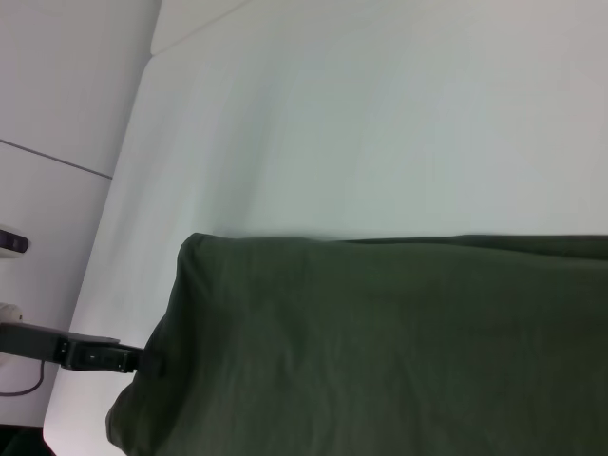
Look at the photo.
I'd like the distance from the camera to the shirt at (380, 342).
0.36 meters
Pixel (147, 380) vs pixel (505, 123), which is nearer the lens?
pixel (505, 123)
is pixel (127, 404) closer than 1 meter to the camera
Yes or no?
yes
